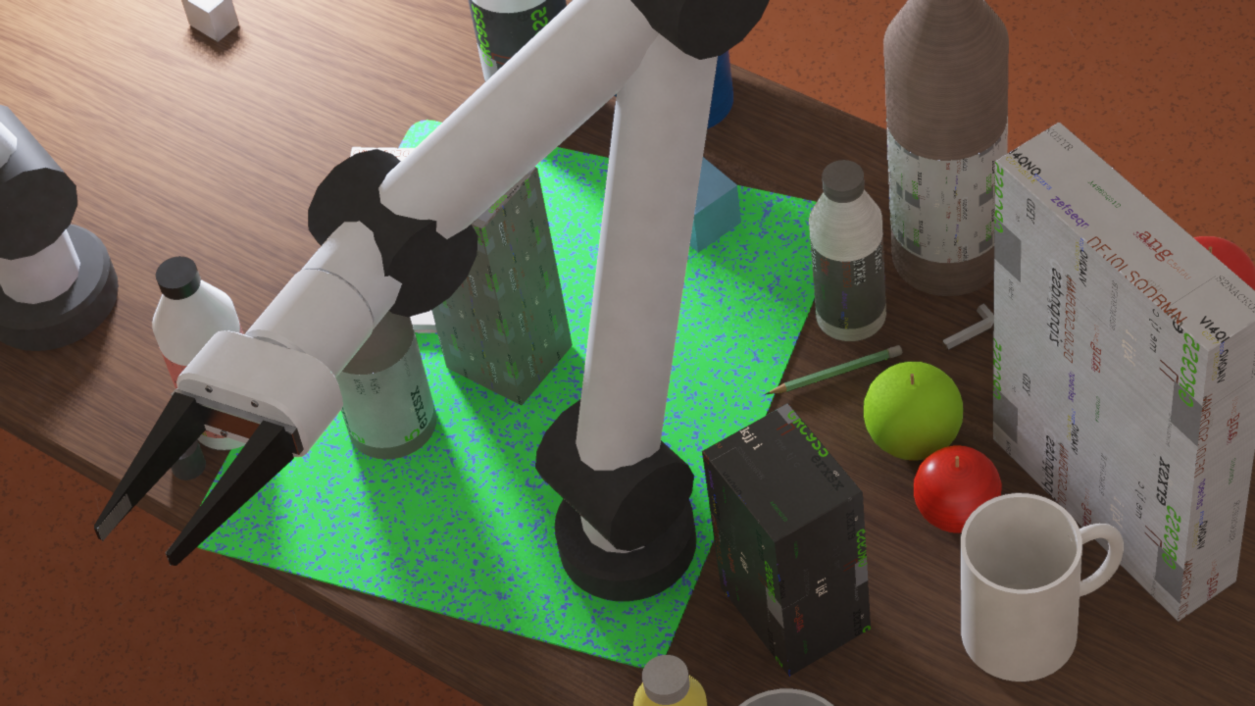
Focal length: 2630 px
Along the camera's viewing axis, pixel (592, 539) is 1.86 m out.
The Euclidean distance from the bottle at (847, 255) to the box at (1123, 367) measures 0.29 m.
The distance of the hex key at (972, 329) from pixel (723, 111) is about 0.30 m.
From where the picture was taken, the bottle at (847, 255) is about 1.92 m away.
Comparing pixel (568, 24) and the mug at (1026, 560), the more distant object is the mug at (1026, 560).
